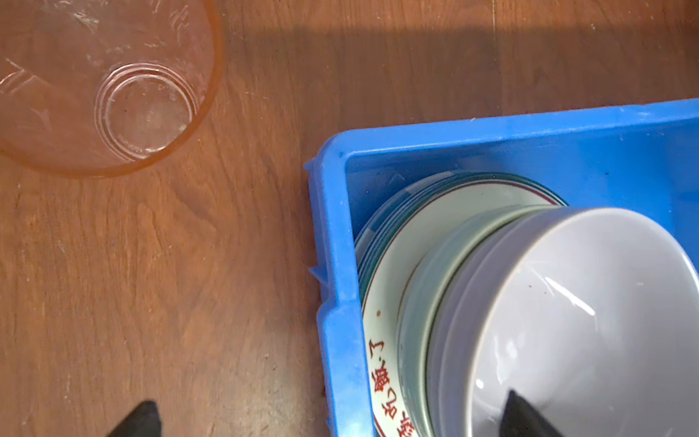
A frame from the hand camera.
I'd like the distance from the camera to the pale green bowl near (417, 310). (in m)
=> about 0.215 m
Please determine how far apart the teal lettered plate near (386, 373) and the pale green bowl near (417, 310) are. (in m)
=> about 0.075 m
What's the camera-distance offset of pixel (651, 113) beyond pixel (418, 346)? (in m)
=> about 0.045 m
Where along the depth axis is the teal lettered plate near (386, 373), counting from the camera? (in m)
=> about 0.272 m
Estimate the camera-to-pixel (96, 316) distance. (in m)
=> about 0.253 m
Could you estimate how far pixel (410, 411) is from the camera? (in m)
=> about 0.227 m
